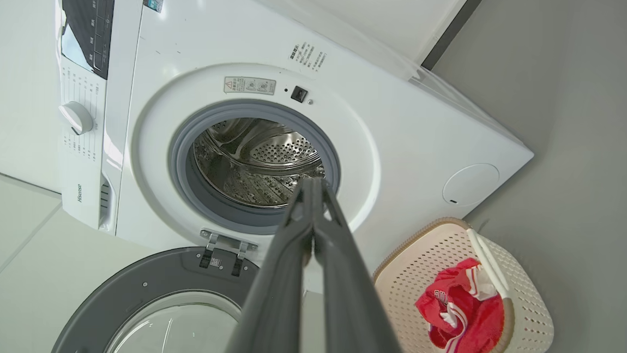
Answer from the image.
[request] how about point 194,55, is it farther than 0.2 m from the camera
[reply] Yes
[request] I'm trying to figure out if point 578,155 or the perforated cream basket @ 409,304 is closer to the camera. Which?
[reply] Point 578,155, it seems.
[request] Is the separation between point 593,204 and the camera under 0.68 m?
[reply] Yes
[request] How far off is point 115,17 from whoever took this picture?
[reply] Estimated at 0.353 m.
